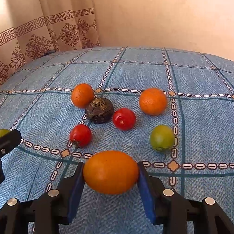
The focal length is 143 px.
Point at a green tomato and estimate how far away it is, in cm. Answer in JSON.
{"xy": [162, 137], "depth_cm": 13.8}
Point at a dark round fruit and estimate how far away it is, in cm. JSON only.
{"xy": [99, 110], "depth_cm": 18.4}
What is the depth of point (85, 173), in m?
0.105
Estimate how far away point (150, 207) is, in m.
0.069
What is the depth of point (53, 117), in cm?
21.4
